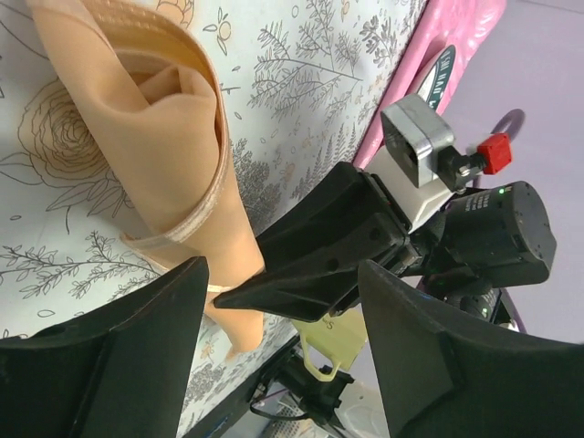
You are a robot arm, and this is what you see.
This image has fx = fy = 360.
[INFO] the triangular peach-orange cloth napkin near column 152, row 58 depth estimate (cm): 11.9
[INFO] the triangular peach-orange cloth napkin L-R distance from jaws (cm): left: 4.3
